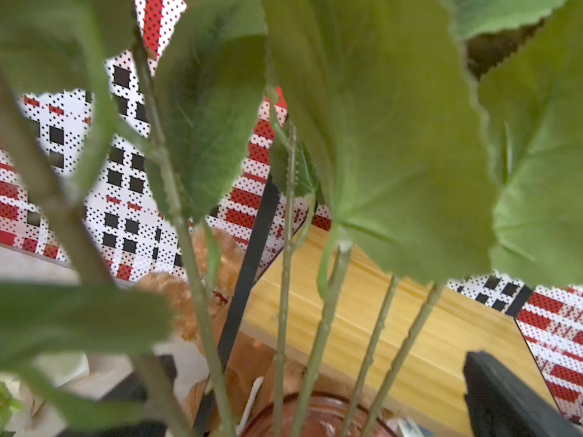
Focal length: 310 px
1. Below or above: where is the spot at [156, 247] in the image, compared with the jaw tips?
Above
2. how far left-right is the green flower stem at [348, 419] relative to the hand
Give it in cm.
Right 1.5 centimeters
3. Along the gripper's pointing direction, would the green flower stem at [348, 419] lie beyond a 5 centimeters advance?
No
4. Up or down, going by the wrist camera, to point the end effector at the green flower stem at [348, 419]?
Down
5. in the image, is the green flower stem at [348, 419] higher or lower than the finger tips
Lower
